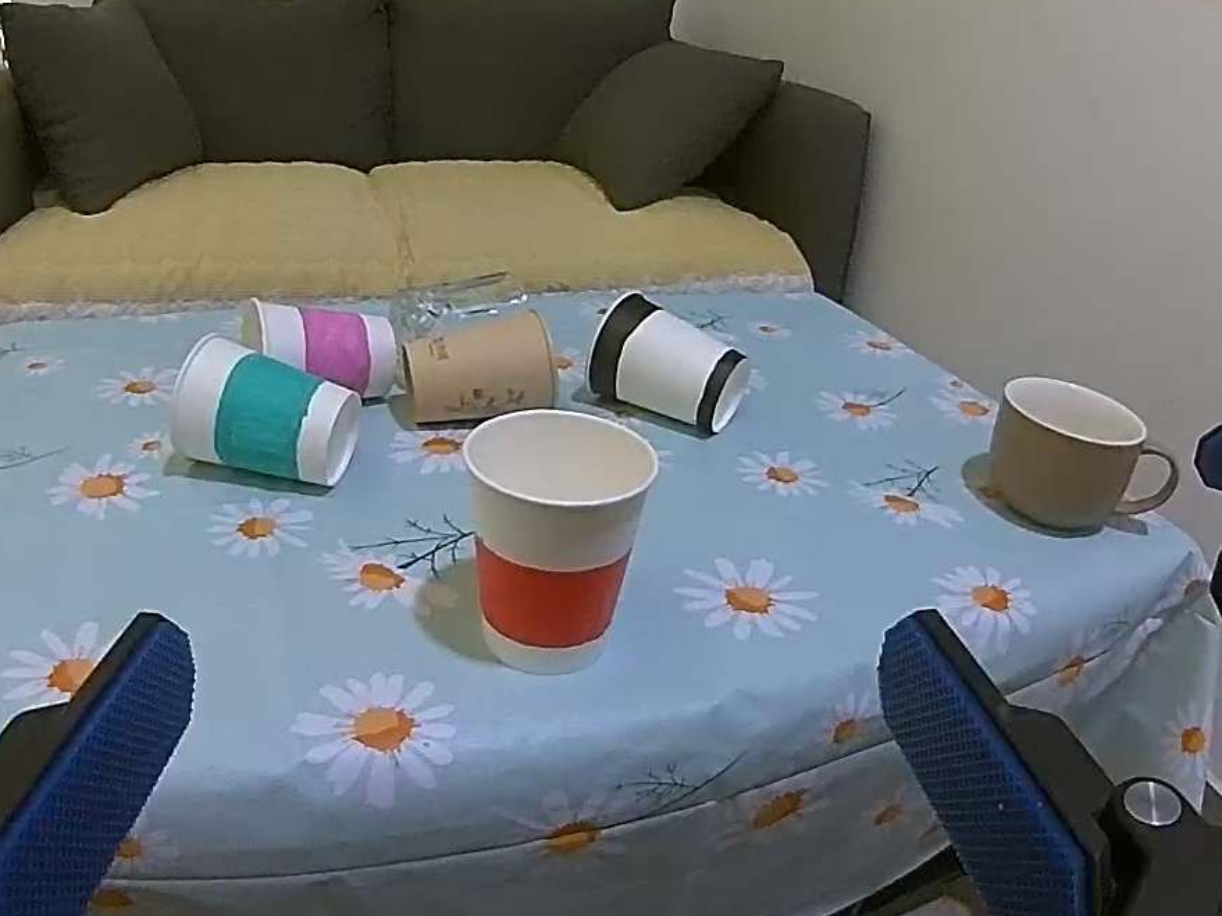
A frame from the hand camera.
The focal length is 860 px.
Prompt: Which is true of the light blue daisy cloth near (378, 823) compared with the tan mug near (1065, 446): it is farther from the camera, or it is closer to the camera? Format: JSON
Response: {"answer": "closer"}

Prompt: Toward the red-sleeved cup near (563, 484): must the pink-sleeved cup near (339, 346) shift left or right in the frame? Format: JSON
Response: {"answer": "right"}

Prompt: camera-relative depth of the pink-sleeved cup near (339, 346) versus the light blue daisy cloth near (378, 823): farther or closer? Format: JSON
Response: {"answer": "farther"}

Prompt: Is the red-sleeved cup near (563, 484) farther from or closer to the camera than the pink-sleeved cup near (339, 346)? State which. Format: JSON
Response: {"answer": "closer"}

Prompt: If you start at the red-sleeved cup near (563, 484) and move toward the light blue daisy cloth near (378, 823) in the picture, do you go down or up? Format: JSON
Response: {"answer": "down"}

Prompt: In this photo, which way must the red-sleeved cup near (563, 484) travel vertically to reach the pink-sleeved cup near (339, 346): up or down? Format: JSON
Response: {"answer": "up"}

